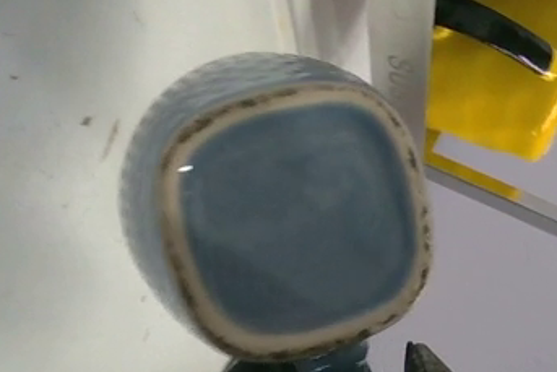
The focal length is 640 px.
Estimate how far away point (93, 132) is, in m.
0.205
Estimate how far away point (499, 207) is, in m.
0.379
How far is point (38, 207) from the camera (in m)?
0.197
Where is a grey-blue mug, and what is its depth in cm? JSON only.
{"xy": [275, 208], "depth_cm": 8.9}
